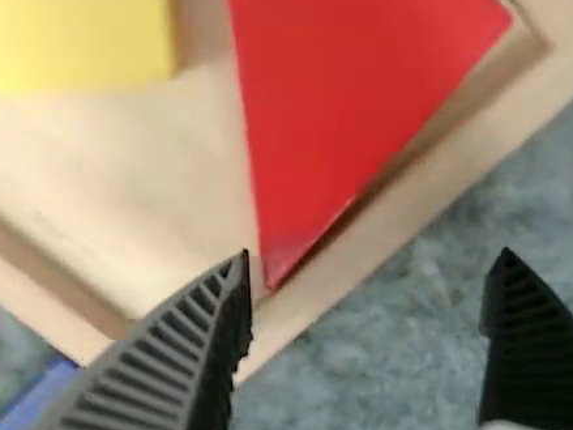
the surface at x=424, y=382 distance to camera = 5.5 inches
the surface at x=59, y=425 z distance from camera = 3.3 inches
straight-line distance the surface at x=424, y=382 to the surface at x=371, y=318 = 0.9 inches
